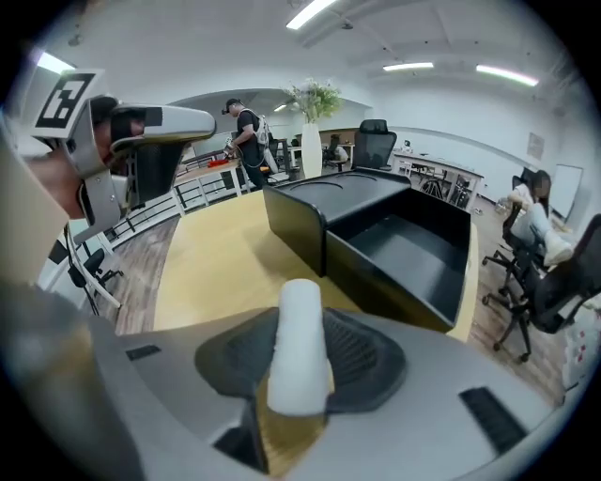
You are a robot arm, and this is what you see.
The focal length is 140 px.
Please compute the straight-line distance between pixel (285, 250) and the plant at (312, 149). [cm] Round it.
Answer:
39
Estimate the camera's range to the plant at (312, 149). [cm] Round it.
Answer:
44
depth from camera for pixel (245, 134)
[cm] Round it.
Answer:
143
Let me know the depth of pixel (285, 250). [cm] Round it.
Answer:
23
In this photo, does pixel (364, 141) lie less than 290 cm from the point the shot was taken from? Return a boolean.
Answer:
true
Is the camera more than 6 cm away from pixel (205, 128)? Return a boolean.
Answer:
true
